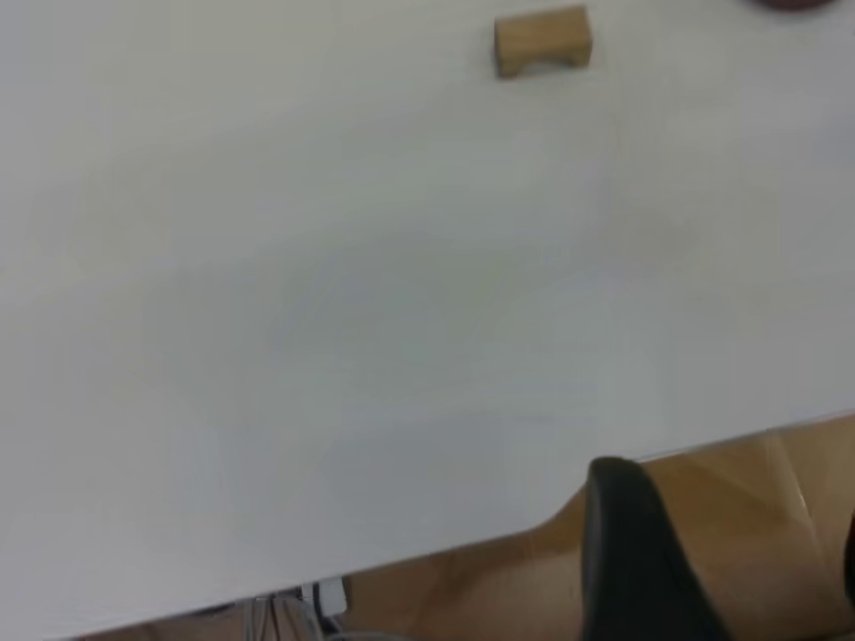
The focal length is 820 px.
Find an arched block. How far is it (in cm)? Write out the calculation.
Location: (544, 40)
Endpoints: (494, 49), (590, 34)
Size in the image = sqrt((590 - 494)^2 + (49 - 34)^2) = 97 px
Real size ≈ 6.4 cm
Depth = focal length * real size / size in the image = 820 * 6.4 / 97 = 54.1 cm
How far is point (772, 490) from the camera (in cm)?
128.0
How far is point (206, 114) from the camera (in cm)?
58.7
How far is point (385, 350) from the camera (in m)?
0.520
